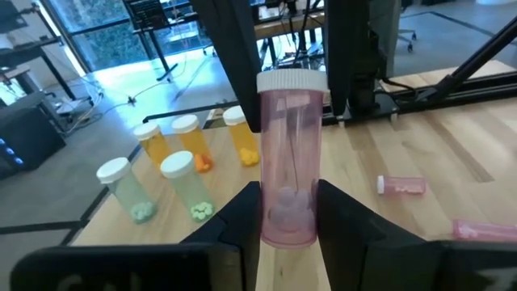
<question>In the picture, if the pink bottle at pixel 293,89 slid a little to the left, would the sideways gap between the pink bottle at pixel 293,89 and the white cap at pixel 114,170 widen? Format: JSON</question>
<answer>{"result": "no"}</answer>
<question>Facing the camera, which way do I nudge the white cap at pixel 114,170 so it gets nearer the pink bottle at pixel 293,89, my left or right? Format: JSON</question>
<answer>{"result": "left"}</answer>
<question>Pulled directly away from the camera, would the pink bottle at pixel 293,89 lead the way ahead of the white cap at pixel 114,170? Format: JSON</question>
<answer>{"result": "no"}</answer>
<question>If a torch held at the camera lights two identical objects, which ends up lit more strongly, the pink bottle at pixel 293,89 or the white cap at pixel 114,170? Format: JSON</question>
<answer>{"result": "the pink bottle"}</answer>
